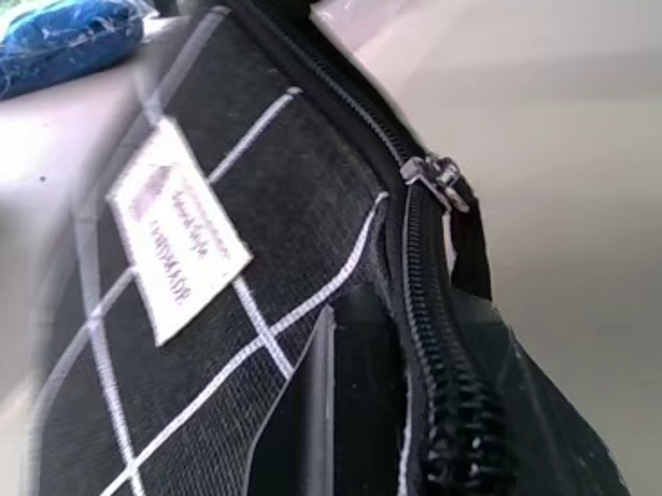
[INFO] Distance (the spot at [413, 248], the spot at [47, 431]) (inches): 5.5
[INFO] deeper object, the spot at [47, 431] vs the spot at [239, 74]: spot at [47, 431]
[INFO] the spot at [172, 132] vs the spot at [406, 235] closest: spot at [406, 235]
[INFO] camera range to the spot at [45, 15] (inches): 24.8
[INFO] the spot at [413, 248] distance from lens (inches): 3.6
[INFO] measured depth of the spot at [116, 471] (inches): 5.6
